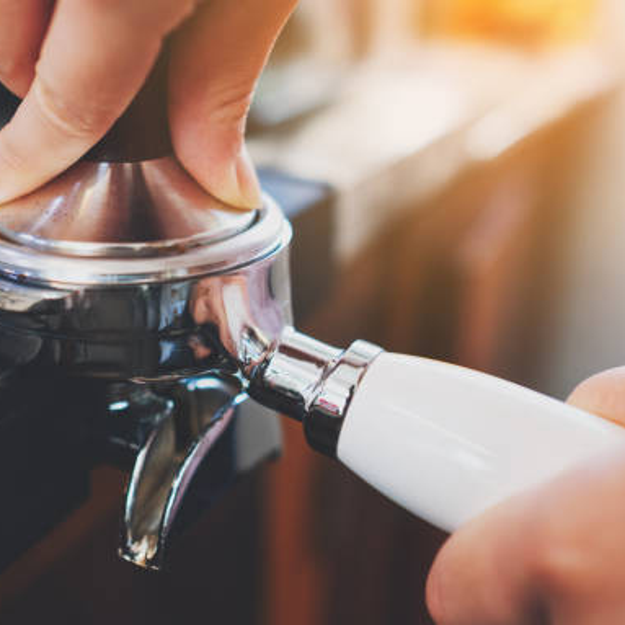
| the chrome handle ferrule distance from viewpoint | 26.4 cm |
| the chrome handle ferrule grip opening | 2.1 cm |
